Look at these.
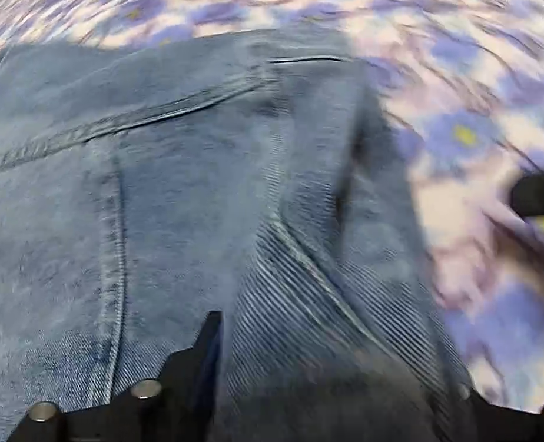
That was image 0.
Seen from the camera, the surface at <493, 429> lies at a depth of 6 cm.
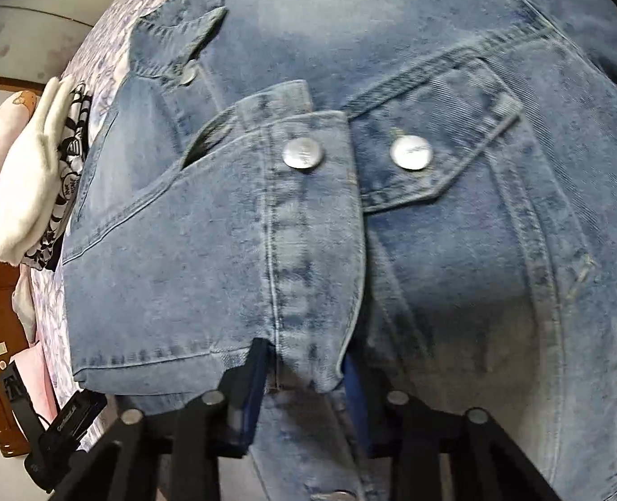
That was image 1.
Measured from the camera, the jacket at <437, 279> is 10 cm away.
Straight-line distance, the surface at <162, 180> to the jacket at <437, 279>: 19 cm.
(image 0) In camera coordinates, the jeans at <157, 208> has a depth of 15 cm.
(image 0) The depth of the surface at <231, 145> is 16 cm.
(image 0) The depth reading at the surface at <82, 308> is 14 cm.
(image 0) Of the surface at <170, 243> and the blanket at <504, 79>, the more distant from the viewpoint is the blanket at <504, 79>.
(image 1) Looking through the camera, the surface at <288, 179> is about 13 cm away.
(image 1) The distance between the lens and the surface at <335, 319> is 12 cm.
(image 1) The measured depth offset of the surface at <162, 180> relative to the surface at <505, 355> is 9 cm.
